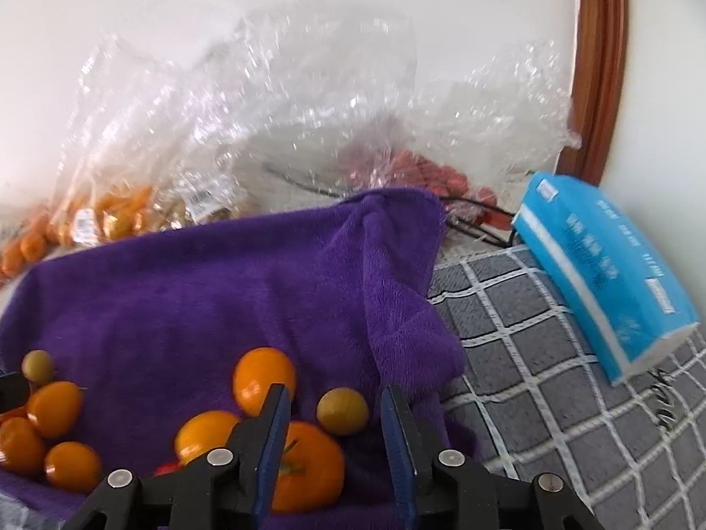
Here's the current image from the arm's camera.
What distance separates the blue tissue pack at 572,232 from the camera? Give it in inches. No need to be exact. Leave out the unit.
7

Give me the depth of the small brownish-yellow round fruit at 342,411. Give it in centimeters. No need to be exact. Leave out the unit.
15

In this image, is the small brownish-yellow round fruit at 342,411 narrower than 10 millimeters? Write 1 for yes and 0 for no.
0

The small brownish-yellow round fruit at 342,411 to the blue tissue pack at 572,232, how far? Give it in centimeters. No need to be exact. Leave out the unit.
19

